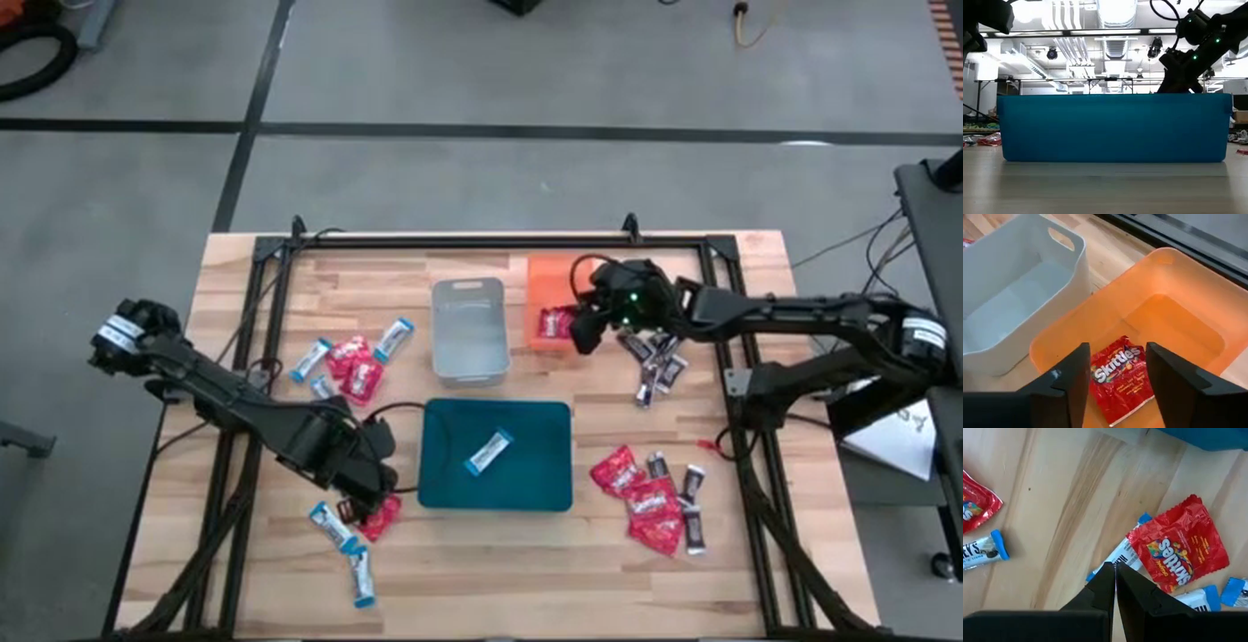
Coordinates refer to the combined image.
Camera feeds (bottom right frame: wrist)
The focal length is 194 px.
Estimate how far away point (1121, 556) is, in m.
0.189
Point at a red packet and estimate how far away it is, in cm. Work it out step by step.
Location: (1179, 544)
Edges: (1145, 568), (1215, 527)
Span in pixels = √((1215 - 1145)² + (568 - 527)²) = 81 px
True span ≈ 7.3 cm
Distance from the camera = focal length · true span / span in pixels = 194 · 7.3 / 81 = 17.5 cm
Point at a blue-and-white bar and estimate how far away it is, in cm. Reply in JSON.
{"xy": [1121, 556], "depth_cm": 18.9}
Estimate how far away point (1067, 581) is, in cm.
21.4
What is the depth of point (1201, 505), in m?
0.170
